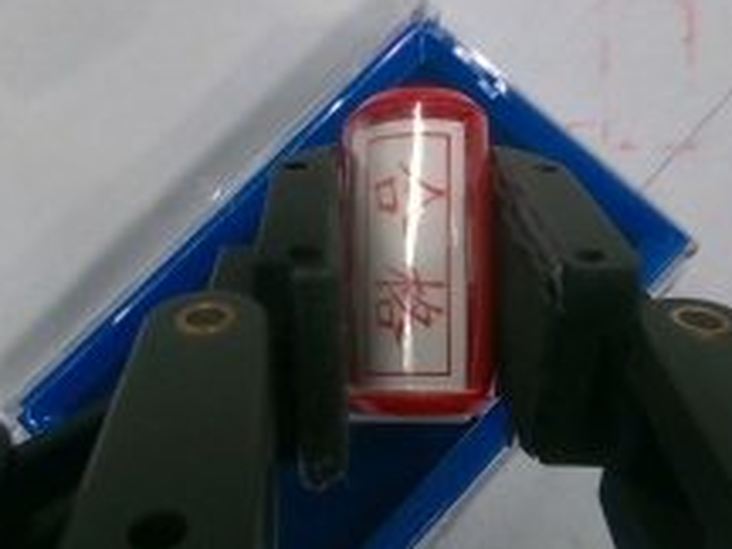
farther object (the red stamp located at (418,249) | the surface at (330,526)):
the surface at (330,526)
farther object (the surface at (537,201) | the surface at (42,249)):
the surface at (42,249)
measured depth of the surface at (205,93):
192 mm
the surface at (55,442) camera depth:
75 mm
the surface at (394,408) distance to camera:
103 mm
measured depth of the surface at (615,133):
187 mm
